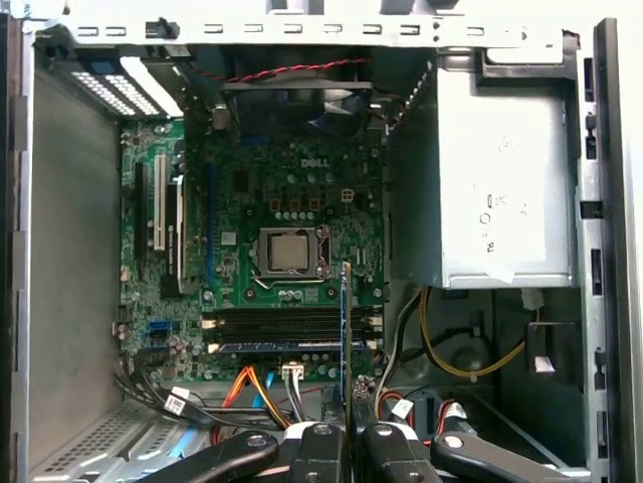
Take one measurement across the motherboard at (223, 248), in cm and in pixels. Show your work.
Physical size ≈ 24.3 cm
Endpoints: (121, 248), (383, 248)
Apparent size = 383 − 121 = 262 px
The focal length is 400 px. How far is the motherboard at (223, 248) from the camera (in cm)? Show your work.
Depth = focal length × physical size / apparent size = 400 × 24.3 / 262 = 37.1 cm
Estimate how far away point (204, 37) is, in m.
0.218
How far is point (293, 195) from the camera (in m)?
0.373
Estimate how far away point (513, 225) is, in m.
0.235
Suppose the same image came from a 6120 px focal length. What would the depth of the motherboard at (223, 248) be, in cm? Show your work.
Depth = focal length × physical size / apparent size = 6120 × 24.3 / 262 = 567.6 cm
